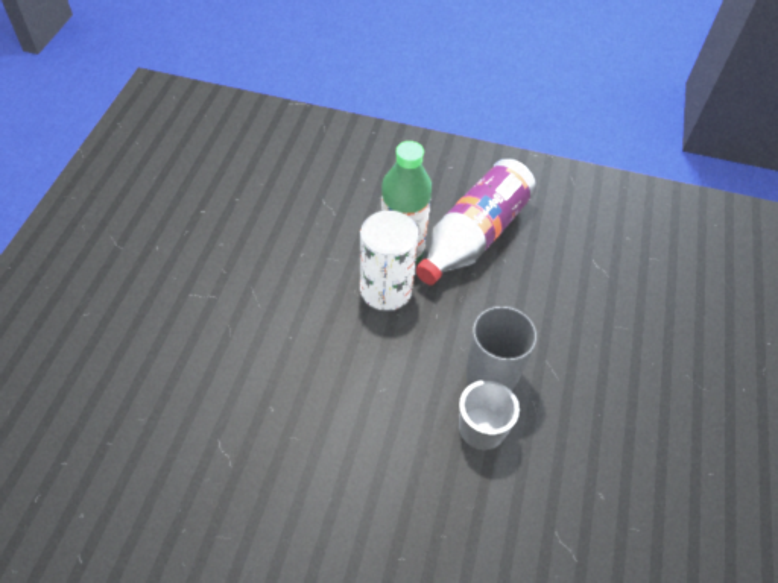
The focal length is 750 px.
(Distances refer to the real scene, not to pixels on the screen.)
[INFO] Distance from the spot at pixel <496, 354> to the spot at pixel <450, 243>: 5.9 in
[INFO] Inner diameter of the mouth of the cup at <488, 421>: 2.2 in
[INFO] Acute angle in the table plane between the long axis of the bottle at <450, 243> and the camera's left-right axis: 53°
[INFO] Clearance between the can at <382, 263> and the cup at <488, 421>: 6.1 in
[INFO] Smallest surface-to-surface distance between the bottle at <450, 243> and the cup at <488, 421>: 6.2 in
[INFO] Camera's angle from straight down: 35°
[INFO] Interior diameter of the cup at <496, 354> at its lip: 2.6 in
